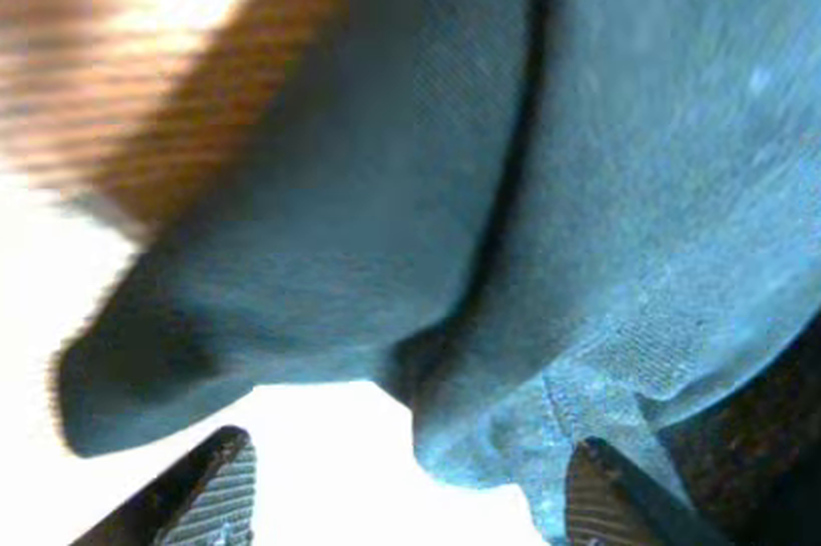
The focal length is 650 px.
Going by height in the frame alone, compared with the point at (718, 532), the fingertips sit higher.
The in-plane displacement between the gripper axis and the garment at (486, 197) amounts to 1.6 centimetres to the right and 1.5 centimetres up.
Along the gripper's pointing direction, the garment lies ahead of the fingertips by 6.2 centimetres.
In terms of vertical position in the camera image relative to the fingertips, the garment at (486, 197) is further up.
